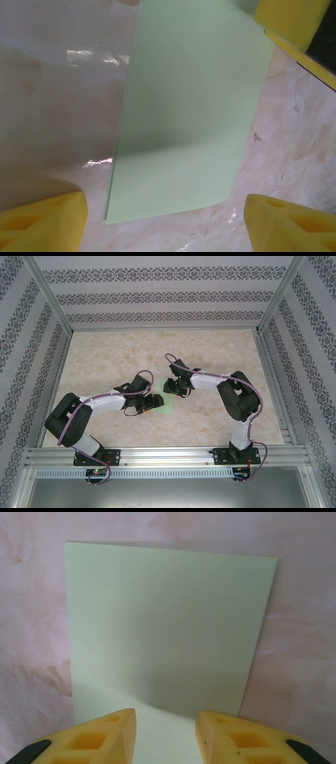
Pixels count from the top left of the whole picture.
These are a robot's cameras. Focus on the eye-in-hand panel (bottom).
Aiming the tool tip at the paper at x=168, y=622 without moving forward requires 0 cm to the left and 4 cm up.
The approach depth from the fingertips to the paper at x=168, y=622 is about 1 cm.
